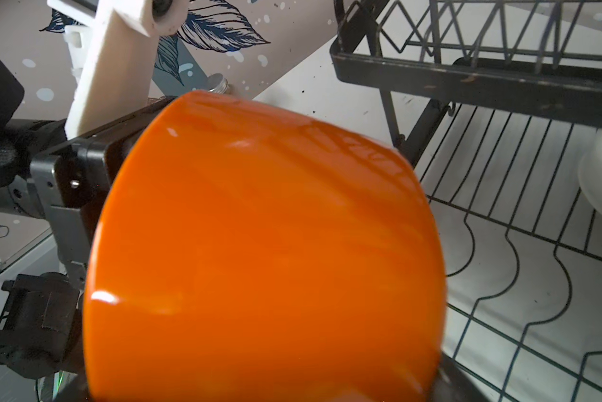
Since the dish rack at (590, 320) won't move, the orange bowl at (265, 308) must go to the right in the image to meet it.
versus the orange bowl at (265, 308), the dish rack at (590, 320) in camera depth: farther
